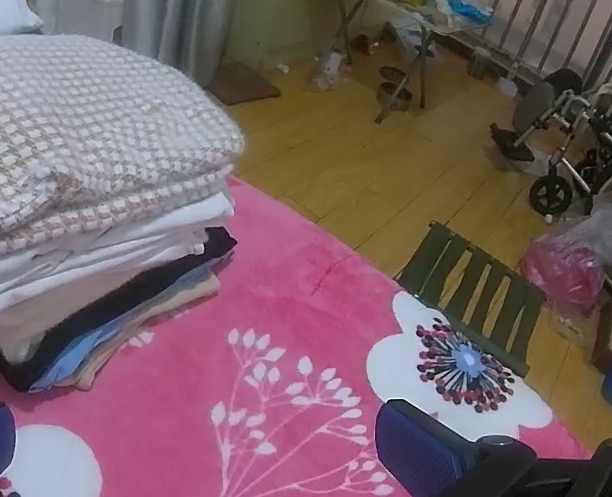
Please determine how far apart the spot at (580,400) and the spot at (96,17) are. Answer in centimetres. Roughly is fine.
165cm.
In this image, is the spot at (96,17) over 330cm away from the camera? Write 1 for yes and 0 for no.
0
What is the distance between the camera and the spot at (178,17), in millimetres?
1514mm.
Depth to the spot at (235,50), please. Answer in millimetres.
1816mm.
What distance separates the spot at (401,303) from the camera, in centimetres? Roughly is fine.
62cm.
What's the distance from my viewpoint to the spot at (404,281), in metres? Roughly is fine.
0.98m.
